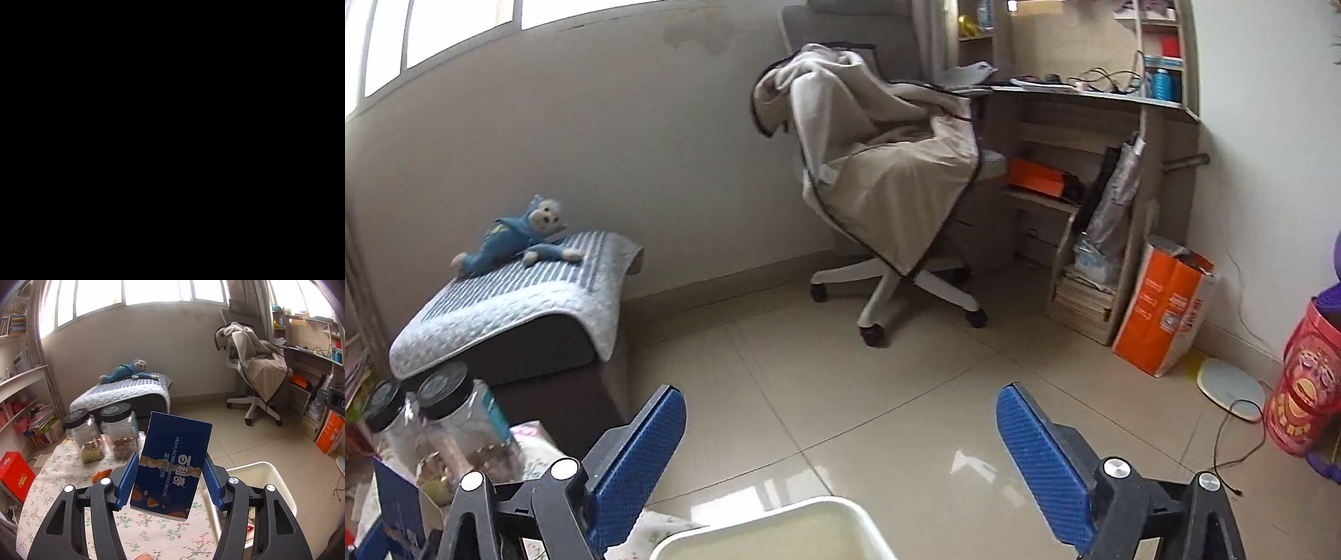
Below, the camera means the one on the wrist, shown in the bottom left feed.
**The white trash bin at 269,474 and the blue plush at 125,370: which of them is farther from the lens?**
the blue plush

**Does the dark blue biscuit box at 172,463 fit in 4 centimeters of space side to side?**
no

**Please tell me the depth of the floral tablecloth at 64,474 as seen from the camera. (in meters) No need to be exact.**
~0.33 meters

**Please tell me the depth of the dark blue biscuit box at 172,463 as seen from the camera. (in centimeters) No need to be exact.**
~11 centimeters

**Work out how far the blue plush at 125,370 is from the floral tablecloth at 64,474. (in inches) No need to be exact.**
~30 inches

